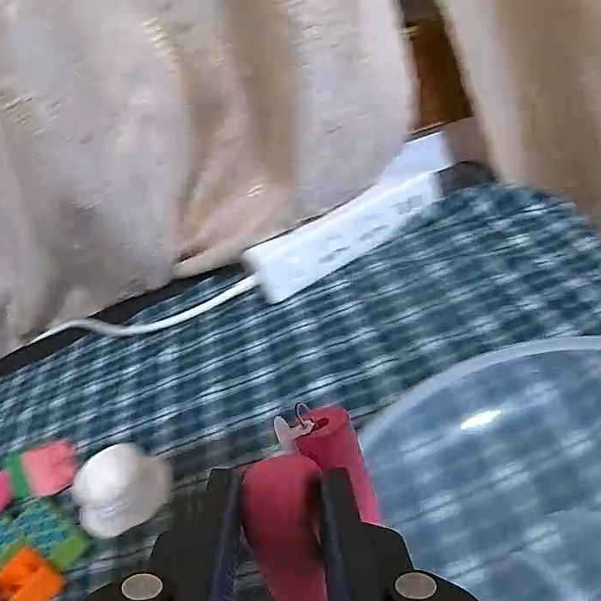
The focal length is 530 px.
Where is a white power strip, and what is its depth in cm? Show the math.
Position in the image: (297, 258)
Edge pixels: (335, 209), (359, 255)
Span in pixels = √((359 - 335)² + (255 - 209)²) = 52 px
Physical span ≈ 4.5 cm
Depth = focal length × physical span / span in pixels = 530 × 4.5 / 52 = 45.9 cm
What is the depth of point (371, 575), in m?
0.080
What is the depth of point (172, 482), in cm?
31.8
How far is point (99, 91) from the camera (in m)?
0.379
